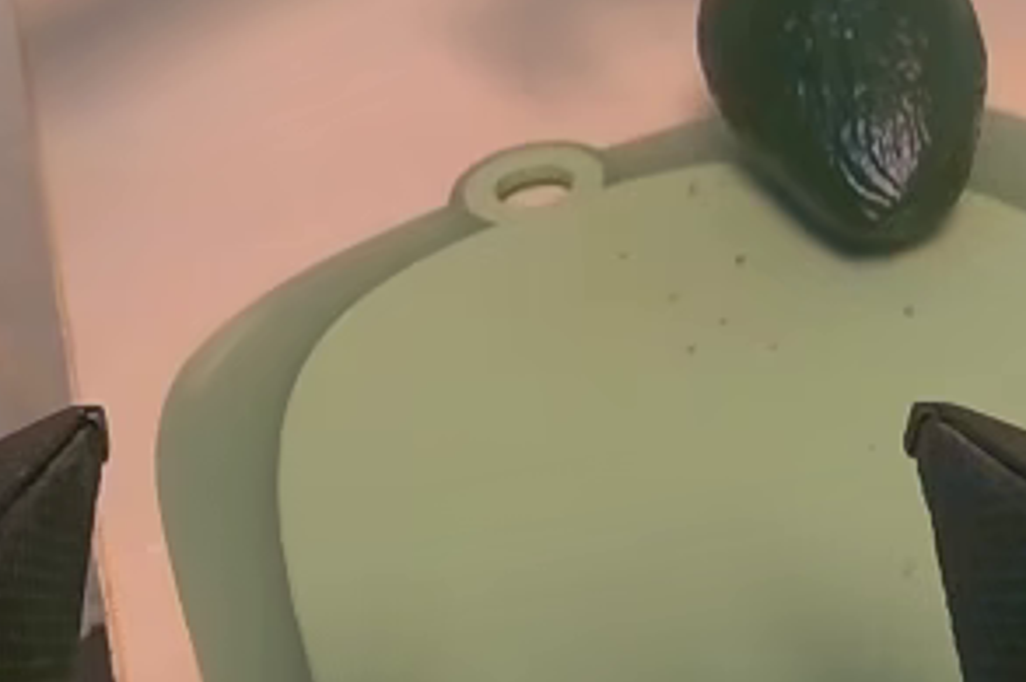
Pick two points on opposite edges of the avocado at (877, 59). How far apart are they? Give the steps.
Actual span: about 5.6 cm
Edges: (734, 131), (972, 12)
Apparent span = sqrt((972 - 734)^2 + (131 - 12)^2) = 266 px
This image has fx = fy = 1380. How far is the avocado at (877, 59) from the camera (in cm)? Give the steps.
Depth = focal length * actual span / apparent span = 1380 * 5.6 / 266 = 29.1 cm
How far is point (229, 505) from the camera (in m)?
0.280
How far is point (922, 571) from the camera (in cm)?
22.5
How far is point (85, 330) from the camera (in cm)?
34.9
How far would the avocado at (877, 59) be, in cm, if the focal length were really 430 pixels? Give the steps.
Depth = focal length * actual span / apparent span = 430 * 5.6 / 266 = 9.1 cm
